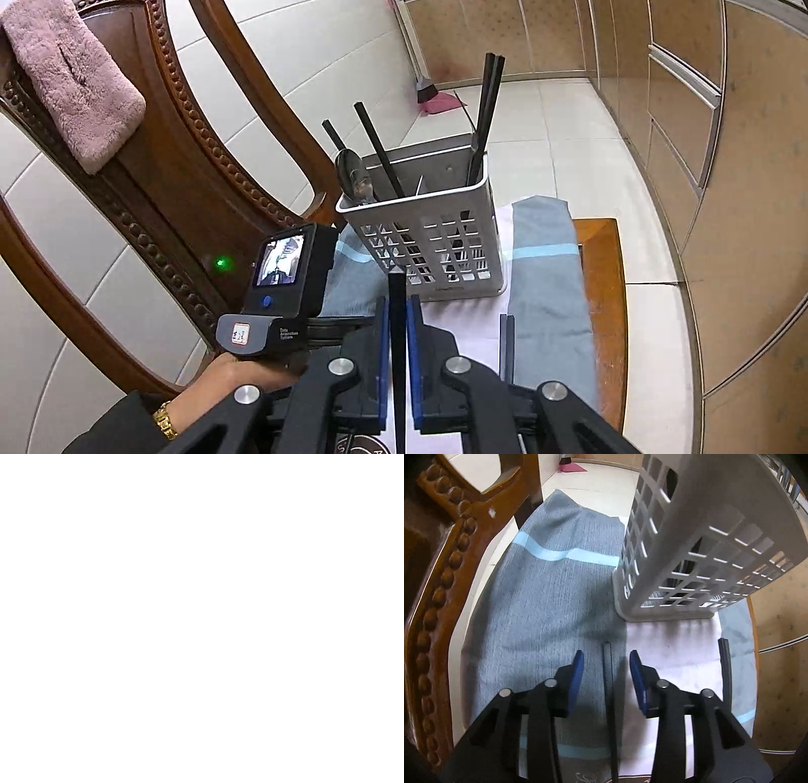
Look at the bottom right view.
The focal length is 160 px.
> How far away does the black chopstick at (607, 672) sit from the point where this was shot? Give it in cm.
Looks like 13.0cm.
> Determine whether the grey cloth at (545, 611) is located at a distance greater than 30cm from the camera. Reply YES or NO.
NO.
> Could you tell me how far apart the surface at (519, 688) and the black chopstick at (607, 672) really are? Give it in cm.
Somewhere around 8.3cm.
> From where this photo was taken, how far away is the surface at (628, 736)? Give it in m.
Estimated at 0.110m.
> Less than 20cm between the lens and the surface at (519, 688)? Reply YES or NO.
YES.
